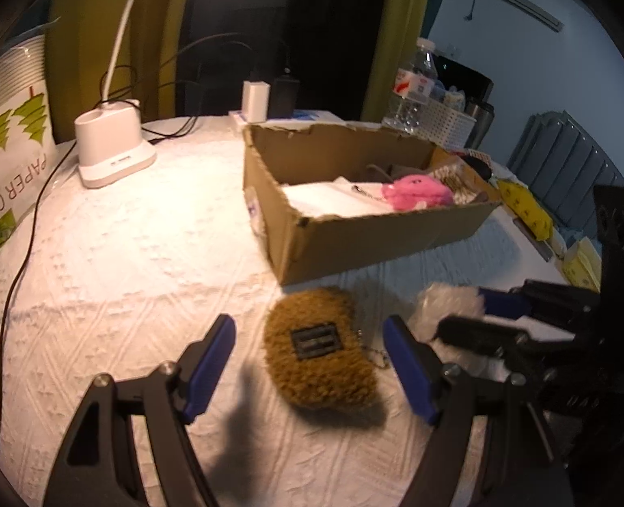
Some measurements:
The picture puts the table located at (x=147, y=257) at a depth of 6.1 inches.
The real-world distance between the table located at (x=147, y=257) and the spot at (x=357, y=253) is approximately 6.1 inches.
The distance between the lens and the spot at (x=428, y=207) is 6.3 inches.
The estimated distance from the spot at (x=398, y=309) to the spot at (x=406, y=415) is 3.1 inches.
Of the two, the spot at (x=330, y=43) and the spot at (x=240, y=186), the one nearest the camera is the spot at (x=240, y=186).
